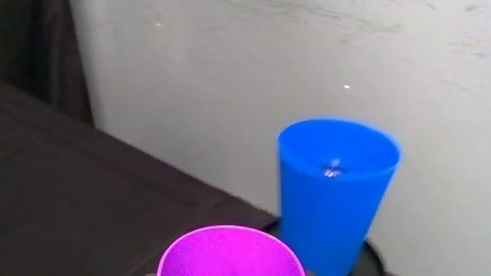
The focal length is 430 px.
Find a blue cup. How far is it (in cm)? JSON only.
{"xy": [336, 195], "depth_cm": 20.4}
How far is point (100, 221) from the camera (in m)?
0.44
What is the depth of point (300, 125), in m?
0.25
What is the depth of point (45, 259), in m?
0.39
